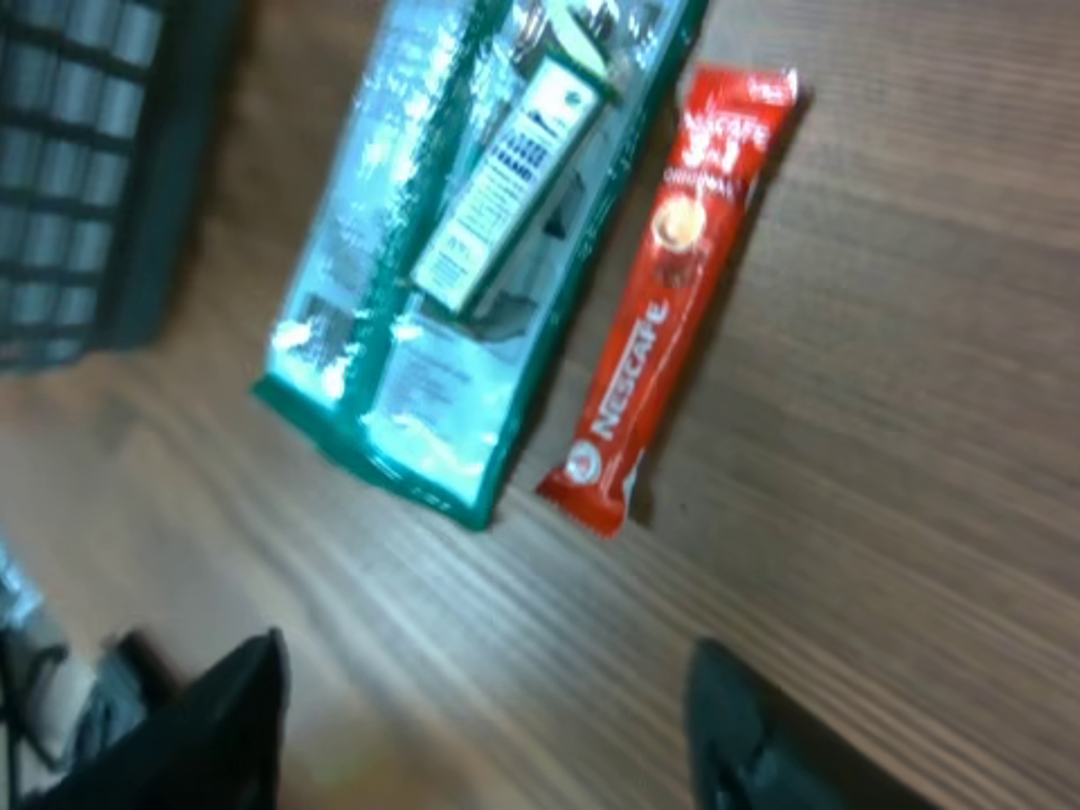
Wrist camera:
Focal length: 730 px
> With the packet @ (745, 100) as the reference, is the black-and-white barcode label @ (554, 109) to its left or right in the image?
left
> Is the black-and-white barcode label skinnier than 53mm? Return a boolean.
true
